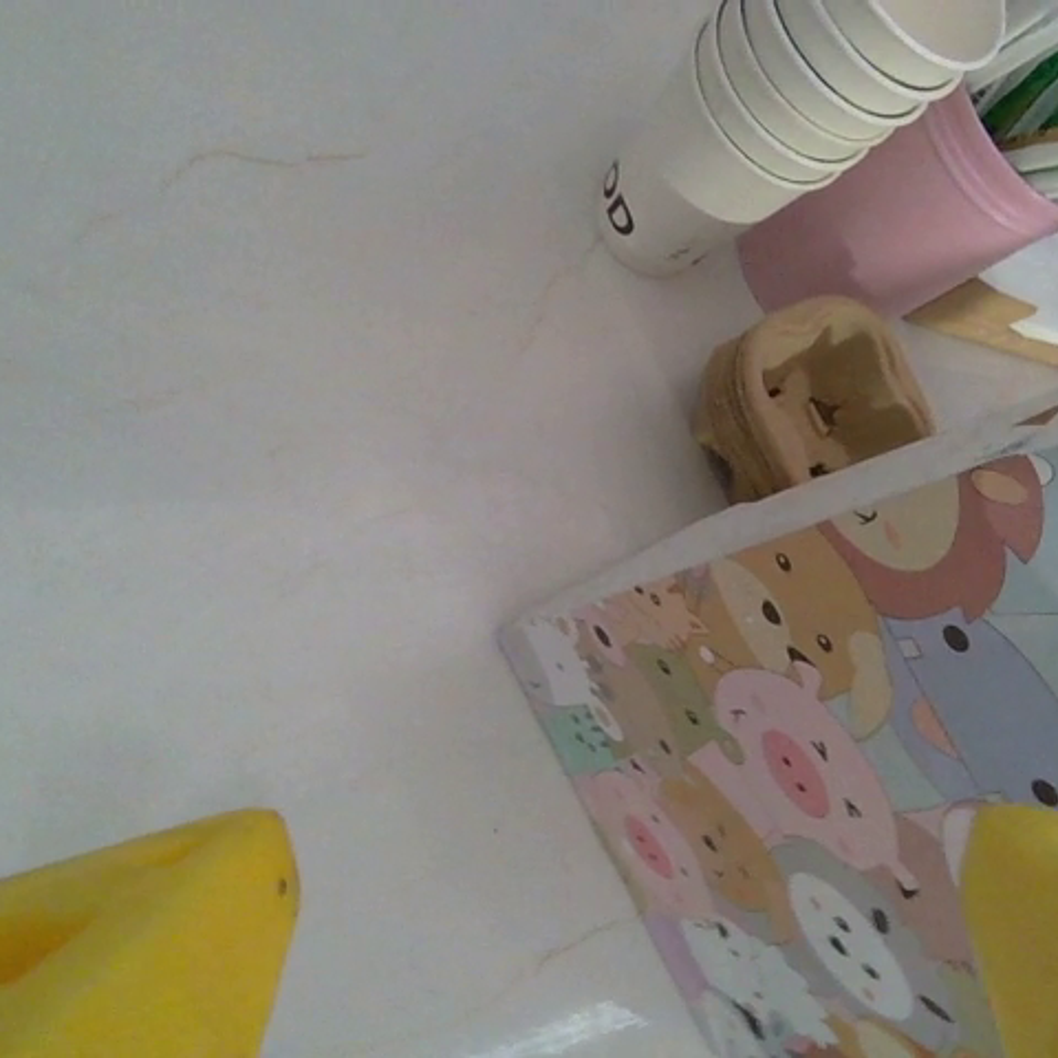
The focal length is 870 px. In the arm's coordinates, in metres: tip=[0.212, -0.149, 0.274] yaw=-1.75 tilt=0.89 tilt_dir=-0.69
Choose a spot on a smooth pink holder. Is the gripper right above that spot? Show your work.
Smooth pink holder: at (904, 221)
Spot straight below the gripper: (255, 814)
Error right in the picture ≈ 0.246 m
Error up in the picture ≈ 0.264 m
Picture right, in the arm's axes = (cos(yaw), sin(yaw)) = (cos(-1.75), sin(-1.75)) = (-0.178, -0.984)
Picture up, in the arm's axes = (-sin(yaw), cos(yaw)) = (0.984, -0.178)
Move = error right · picture right + error up · picture up = 0.246 · (-0.178, -0.984) + 0.264 · (0.984, -0.178) = (0.216, -0.289) m
Goal = tip + move = (0.212, -0.149) + (0.216, -0.289) = (0.428, -0.438) m
Length of the move = √(0.216² + (-0.289)²) = 0.361 m
Lined up (within 0.02 m)? 0.361 ≥ 0.02, so no
